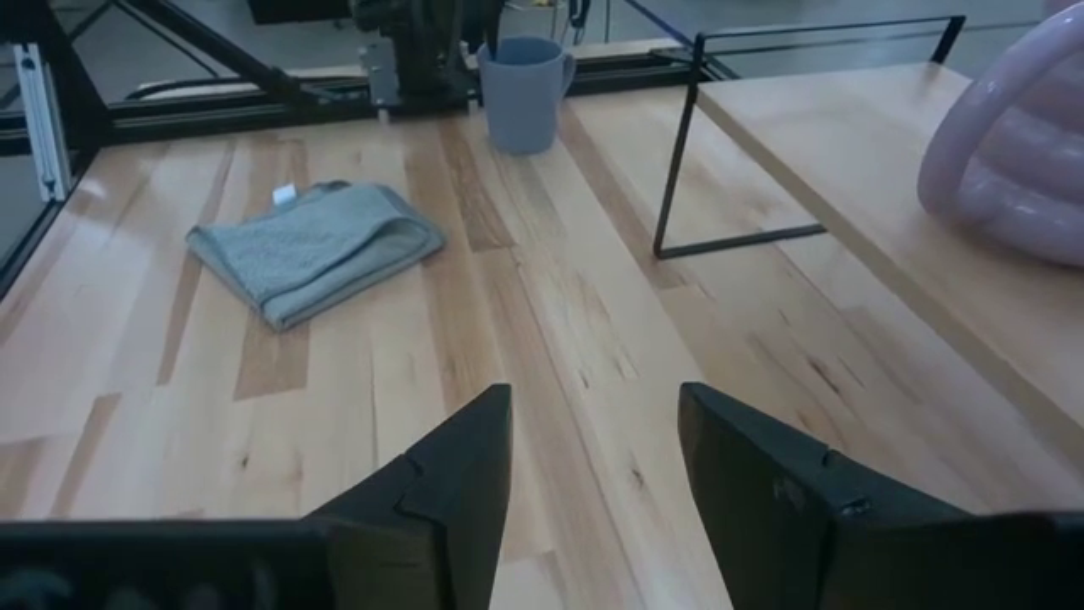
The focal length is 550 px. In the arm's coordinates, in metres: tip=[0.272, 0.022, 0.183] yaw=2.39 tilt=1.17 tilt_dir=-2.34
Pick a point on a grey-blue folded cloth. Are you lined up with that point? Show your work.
Grey-blue folded cloth: pixel (314, 246)
Spot straight below the gripper: below the image
Offset right in the image ≈ -0.195 m
Offset up in the image ≈ 0.300 m
Image right, in the arm's axes = (cos(yaw), sin(yaw)) = (cos(2.39), sin(2.39)) = (-0.731, 0.683)
Image up, in the arm's axes = (-sin(yaw), cos(yaw)) = (-0.683, -0.731)
Move = offset right × image right + offset up × image up = -0.195 × (-0.731, 0.683) + 0.300 × (-0.683, -0.731) = (-0.062, -0.352) m
Target = tip + move = (0.272, 0.022) + (-0.062, -0.352) = (0.210, -0.330) m
Distance to move = √((-0.062)² + (-0.352)²) = 0.357 m
Lined up (within 0.02 m)? 0.357 ≥ 0.02, so no
